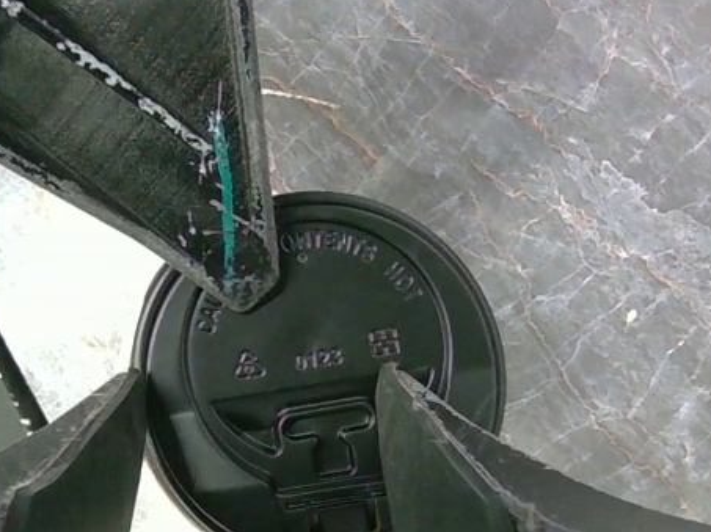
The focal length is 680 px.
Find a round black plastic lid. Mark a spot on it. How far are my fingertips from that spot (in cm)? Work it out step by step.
Where the fingertips would meet: at (259, 386), depth ≈ 15.0 cm
Round black plastic lid: at (262, 374), depth ≈ 15.7 cm
Ahead = object depth - fingertip depth = 15.7 - 15.0 = 0.7 cm
Right of the fingertips ≈ 0.1 cm
Down from the fingertips ≈ -0.2 cm
Total distance = √(ahead² + right² + down²) = √(0.7² + 0.1² + (-0.2)²) = 0.7 cm
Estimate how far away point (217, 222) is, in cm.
14.0
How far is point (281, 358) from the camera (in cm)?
15.7
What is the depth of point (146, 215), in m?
0.14
